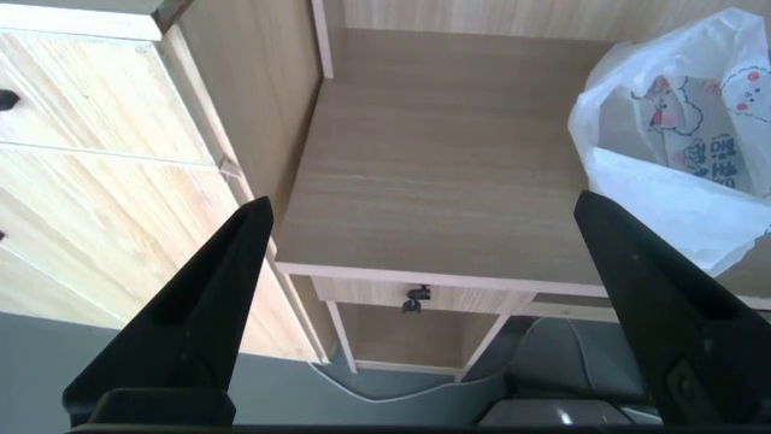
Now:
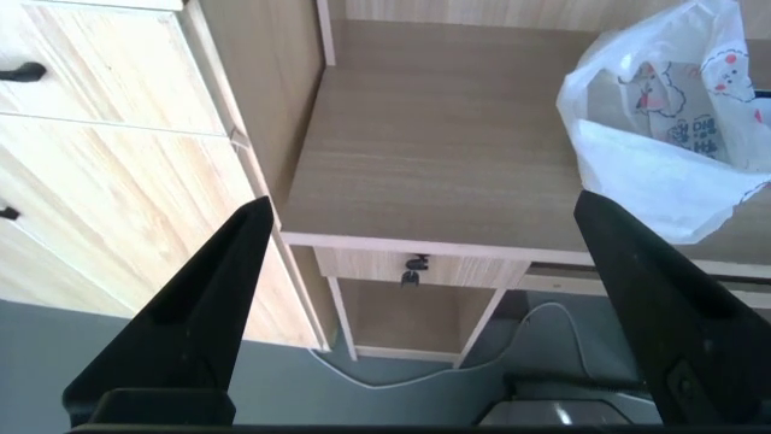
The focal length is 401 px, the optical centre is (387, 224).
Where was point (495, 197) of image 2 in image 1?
[502, 223]
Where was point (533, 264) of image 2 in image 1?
[539, 295]
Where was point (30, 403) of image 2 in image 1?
[24, 416]
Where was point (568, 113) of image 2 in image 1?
[580, 138]
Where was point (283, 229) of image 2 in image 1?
[278, 258]
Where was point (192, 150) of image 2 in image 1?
[179, 178]
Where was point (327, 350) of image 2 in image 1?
[326, 362]
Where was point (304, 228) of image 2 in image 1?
[300, 258]
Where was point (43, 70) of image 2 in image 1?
[16, 98]
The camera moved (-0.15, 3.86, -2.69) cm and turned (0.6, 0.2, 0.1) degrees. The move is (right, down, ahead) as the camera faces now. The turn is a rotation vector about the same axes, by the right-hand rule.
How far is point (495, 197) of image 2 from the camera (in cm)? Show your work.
In image 1: (502, 223)
Lens distortion: small
With the camera's turn undone = (502, 223) rotated by (-0.6, -0.2, -0.1) degrees = (500, 227)
Shift in y = 227 - 197 = 30 px
Pixels from centre = 227 - 224 = 3 px
Depth = (focal length × move down - pixels from centre × move ahead) / shift = (401 × 3.86 - 3 × (-2.69)) / 30 = (1547.86 - (-8.07)) / 30 = 1555.93 / 30 = 51.9 cm
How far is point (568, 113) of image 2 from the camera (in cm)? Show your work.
In image 1: (580, 138)
Lens distortion: small
With the camera's turn undone = (580, 138) rotated by (-0.6, -0.2, -0.1) degrees = (578, 142)
Shift in y = 142 - 113 = 29 px
Pixels from centre = 142 - 224 = -82 px
Depth = (focal length × move down - pixels from centre × move ahead) / shift = (401 × 3.86 - (-82) × (-2.69)) / 29 = (1547.86 - 220.58) / 29 = 1327.28 / 29 = 45.8 cm
